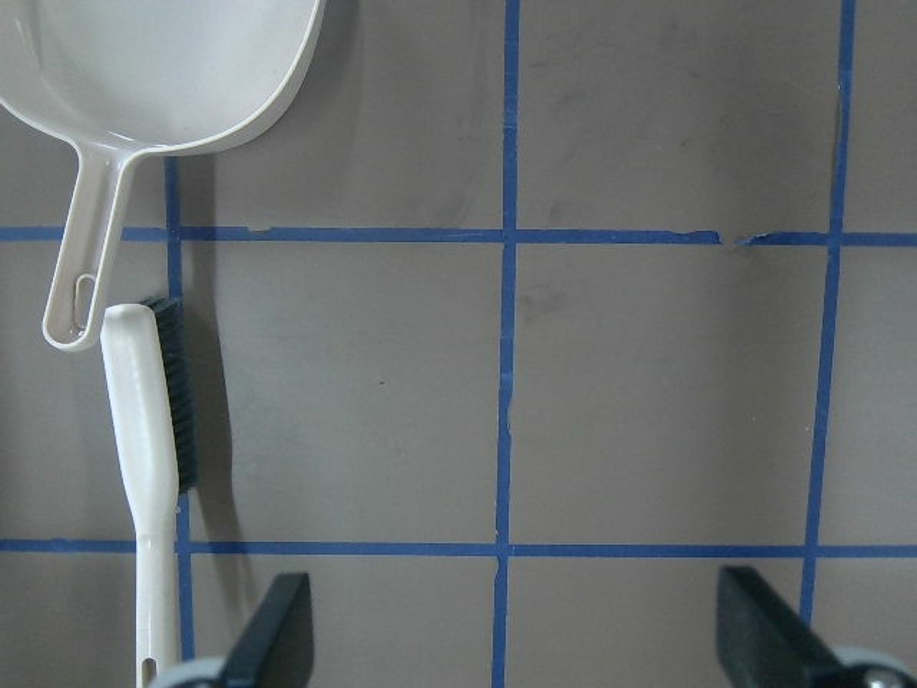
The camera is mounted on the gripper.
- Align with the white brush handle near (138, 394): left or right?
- left
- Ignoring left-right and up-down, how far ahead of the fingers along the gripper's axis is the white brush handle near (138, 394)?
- 28.3 cm
